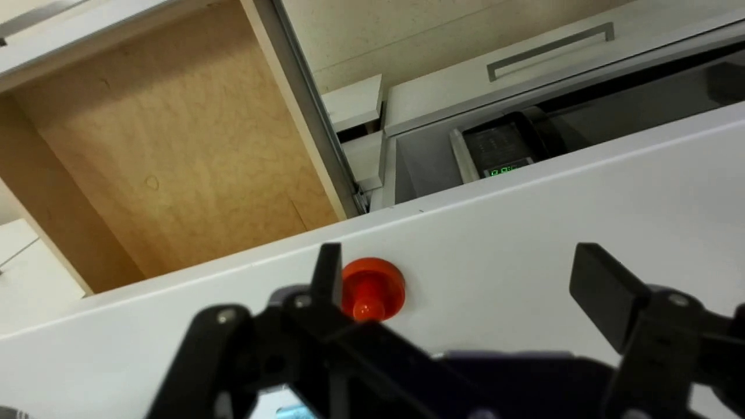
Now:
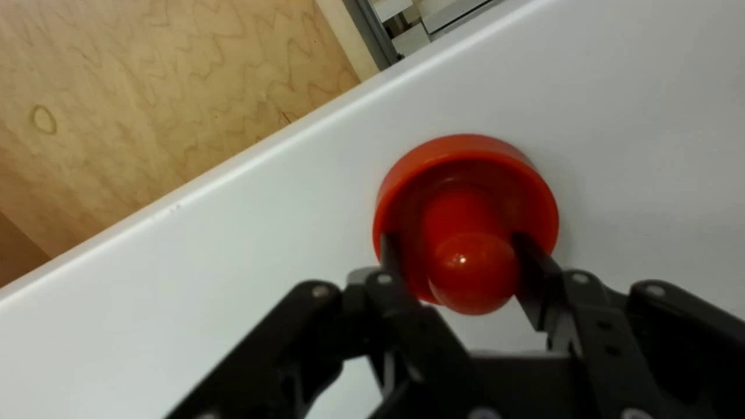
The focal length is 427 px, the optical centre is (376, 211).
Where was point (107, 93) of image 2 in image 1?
[193, 175]
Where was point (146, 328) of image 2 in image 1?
hidden
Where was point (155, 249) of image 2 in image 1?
[237, 279]
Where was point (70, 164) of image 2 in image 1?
[160, 207]
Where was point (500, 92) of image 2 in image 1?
[381, 244]
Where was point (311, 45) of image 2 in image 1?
[312, 171]
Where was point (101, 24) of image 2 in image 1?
[200, 143]
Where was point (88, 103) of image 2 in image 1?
[181, 178]
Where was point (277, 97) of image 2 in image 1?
[289, 192]
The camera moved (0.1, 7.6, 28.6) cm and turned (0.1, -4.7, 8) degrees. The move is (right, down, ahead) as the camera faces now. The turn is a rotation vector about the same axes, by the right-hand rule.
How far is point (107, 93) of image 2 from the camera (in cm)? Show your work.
Same point in image 1: (193, 175)
Lens distortion: small
Corrected for the turn = (193, 175) rotated by (-0.1, 4.7, -8) degrees = (230, 199)
Disparity in x = 230 - 107 = 123 px
Pixels from centre = 230 - 376 = -146 px
Depth = (focal length · move right - pixels from centre · move ahead) / disparity = (427 · 0.1 - (-146) · 28.6) / 123 = (42.7 - (-4175.6)) / 123 = 4218.3 / 123 = 34.3 cm
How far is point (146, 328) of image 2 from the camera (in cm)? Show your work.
Same point in image 1: hidden, so can't triangulate
Depth by eye ≈ 22.8 cm
